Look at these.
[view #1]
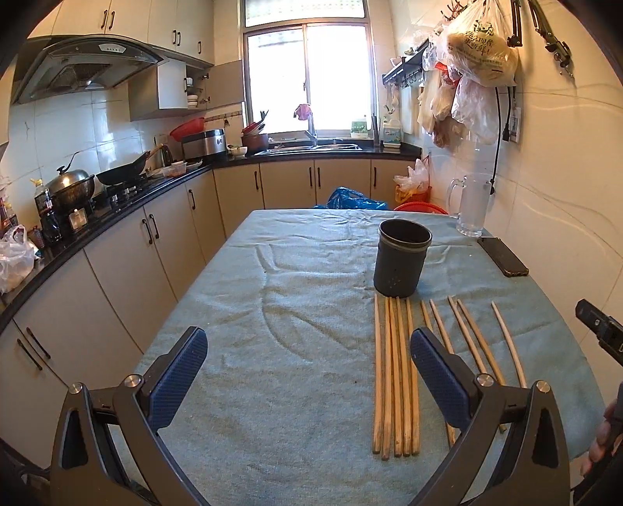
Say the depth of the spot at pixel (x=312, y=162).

1468 millimeters

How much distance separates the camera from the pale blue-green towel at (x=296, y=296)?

373 millimeters

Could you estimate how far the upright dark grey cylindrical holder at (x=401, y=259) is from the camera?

320 millimeters

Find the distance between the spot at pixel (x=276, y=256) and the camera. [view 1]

479 millimeters

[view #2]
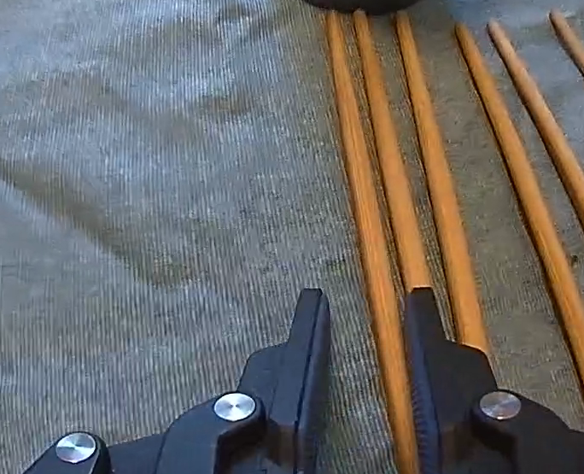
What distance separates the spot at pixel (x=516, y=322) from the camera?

138 millimeters

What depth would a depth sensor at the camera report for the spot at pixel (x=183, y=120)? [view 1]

1764 millimeters

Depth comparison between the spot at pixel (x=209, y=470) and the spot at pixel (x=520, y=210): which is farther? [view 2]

The spot at pixel (x=520, y=210)

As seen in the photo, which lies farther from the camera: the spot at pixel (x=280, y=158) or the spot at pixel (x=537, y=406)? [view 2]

The spot at pixel (x=280, y=158)

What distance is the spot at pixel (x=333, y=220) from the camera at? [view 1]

626 millimeters

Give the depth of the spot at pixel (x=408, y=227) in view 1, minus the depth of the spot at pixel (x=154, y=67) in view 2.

189 millimeters

